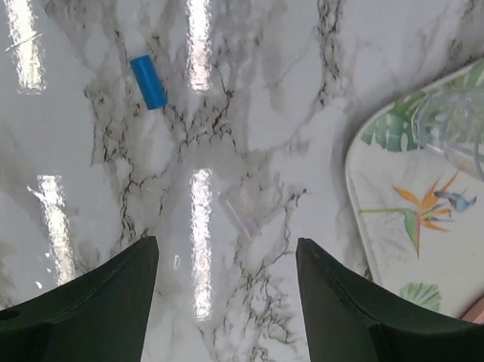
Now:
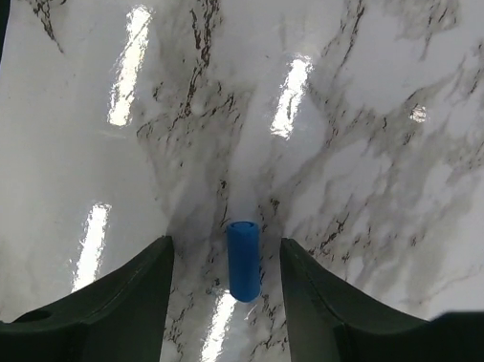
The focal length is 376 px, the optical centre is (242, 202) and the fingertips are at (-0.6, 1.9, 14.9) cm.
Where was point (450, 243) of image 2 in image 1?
[281, 36]
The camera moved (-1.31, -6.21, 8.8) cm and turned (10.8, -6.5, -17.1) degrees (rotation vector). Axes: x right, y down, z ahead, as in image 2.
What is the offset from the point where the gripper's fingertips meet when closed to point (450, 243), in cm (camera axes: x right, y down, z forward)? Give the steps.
Same point in image 1: (281, 36)
Lens distortion: small
Without the rotation = (281, 36) rotated by (-10.8, 6.5, 17.1) degrees = (356, 135)
Shift in y = 135 − 243 = -108 px
Pixels from centre = 135 − 202 = -67 px
Depth = (focal length × move down − pixels from centre × move ahead) / shift = (376 × (-6.21) − (-67) × 8.8) / (-108) = (-2334.96 − (-589.6)) / (-108) = -1745.36 / (-108) = 16.2 cm
Right of the camera = (x − centre x) × depth / focal length = (450 − 242) × 16.2 / 376 = 9.0 cm
Down from the camera = (y − centre y) × depth / focal length = (243 − 202) × 16.2 / 376 = 1.8 cm
Offset = (right, down, depth) − fingertips = (9.0, 1.8, 16.2) − (-0.6, 1.9, 14.9) = (9.6, -0.1, 1.3) cm
Is that point where the fingertips would close? no
